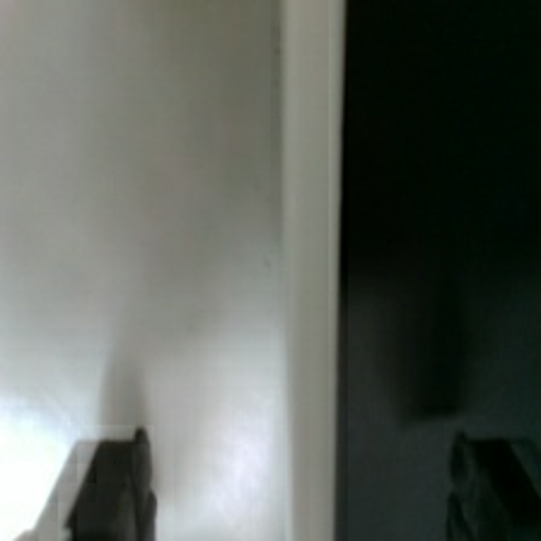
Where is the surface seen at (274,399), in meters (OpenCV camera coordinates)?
(0.000, 0.018, 0.089)

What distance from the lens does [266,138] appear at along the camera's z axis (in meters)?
0.078

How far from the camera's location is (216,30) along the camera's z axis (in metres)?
0.073

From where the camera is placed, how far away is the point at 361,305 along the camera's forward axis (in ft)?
0.253

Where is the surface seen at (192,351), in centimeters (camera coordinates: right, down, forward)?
(-1.9, 1.1, 8.6)

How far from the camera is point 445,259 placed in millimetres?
76

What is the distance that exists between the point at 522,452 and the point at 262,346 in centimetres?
5.4

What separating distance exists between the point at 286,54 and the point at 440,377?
4.9 centimetres

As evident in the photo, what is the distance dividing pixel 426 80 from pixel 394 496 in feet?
0.167

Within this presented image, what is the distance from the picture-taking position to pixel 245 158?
0.078 m

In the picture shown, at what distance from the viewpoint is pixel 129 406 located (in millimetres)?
88

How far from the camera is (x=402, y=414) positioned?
82 mm

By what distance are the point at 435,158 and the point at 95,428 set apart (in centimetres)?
8.0

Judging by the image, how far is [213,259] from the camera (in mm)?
82

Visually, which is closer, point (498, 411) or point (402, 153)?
point (402, 153)

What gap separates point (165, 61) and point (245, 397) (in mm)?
45

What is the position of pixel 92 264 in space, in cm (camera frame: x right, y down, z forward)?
(-3.8, 0.0, 8.1)

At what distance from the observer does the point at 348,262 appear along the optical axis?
0.075m

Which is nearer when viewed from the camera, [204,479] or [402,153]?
[402,153]

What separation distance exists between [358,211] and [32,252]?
67 millimetres
